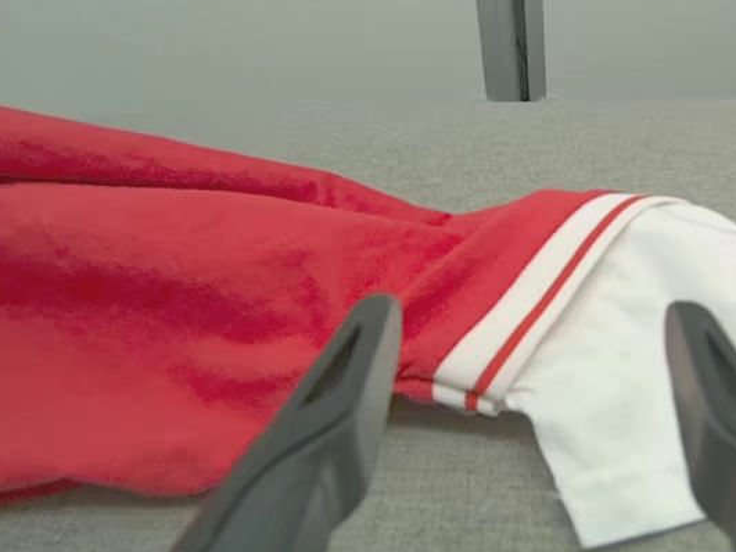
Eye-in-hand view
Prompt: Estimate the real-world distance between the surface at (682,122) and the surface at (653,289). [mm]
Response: 188 mm

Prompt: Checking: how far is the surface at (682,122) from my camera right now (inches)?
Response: 13.1 in

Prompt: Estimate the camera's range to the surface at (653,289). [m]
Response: 0.187 m

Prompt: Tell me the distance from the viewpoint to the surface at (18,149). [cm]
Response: 27.3 cm

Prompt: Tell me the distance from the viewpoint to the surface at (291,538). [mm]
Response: 74 mm

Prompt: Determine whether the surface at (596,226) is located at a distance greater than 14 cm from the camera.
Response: yes

